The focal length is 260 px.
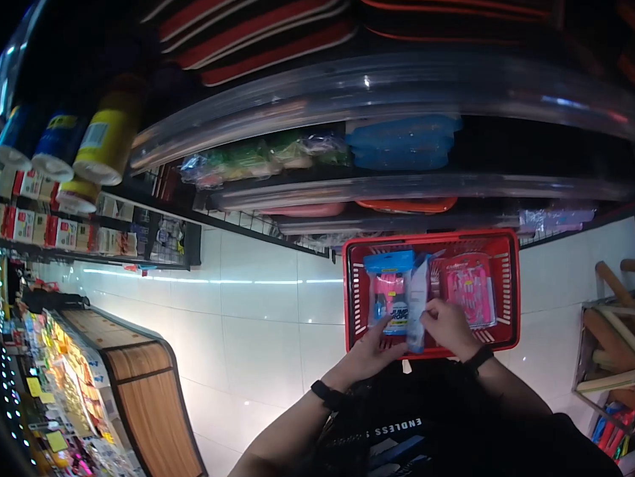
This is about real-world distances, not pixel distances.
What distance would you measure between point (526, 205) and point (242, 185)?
0.657m

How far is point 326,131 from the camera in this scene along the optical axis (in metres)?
0.326

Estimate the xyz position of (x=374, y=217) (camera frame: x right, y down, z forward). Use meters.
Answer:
(0.166, -0.061, 0.744)

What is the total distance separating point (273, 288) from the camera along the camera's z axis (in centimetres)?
151.1

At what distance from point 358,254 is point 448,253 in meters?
0.330

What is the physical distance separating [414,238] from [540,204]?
35.1 centimetres

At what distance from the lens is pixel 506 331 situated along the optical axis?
528mm

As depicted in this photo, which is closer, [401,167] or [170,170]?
[401,167]

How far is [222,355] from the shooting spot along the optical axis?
1.592 m

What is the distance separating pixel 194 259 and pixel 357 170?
1.619 m

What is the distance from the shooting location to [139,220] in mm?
1252

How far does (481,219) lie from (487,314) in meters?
0.296

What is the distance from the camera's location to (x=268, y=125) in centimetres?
22.3

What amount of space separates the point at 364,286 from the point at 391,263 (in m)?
0.106

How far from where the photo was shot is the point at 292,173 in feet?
1.420

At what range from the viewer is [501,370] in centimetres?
32.4

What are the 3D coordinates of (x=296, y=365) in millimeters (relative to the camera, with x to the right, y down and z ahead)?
(-141, 745, 1403)

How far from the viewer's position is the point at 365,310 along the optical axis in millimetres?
753

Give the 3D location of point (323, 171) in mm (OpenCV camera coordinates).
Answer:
(8, -107, 406)
